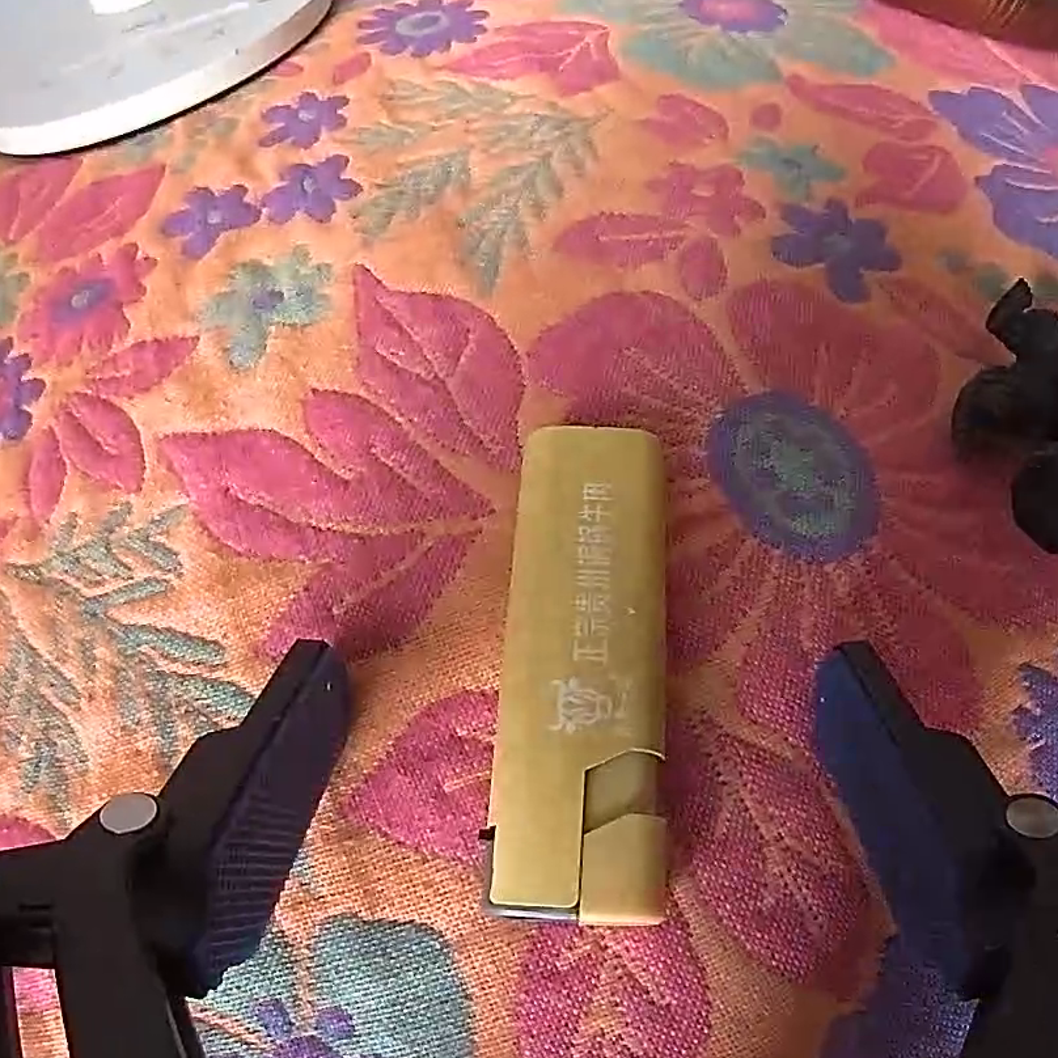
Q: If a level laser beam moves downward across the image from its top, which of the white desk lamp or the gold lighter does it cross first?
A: The white desk lamp.
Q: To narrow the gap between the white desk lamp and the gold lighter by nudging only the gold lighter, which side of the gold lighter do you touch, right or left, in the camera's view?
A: Right.
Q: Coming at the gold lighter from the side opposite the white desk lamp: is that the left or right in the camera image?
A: Right.
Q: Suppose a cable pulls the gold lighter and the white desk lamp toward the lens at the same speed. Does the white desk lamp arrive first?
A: No.
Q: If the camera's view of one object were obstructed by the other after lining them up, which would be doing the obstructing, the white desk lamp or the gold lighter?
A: The gold lighter.
